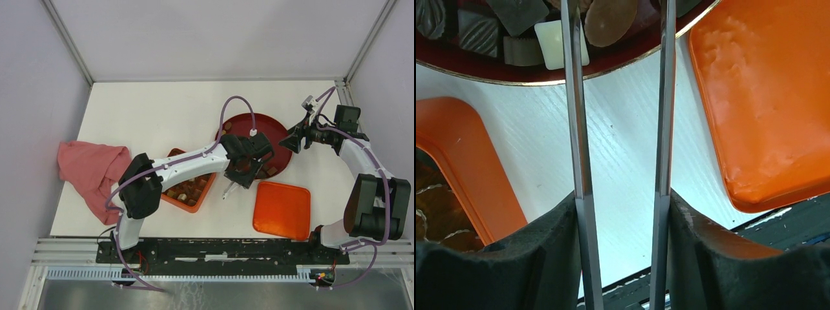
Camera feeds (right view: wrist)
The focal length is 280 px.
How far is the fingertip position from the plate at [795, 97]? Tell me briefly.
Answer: The gap from the gripper tips to the plate at [795, 97] is around 15.3 cm.
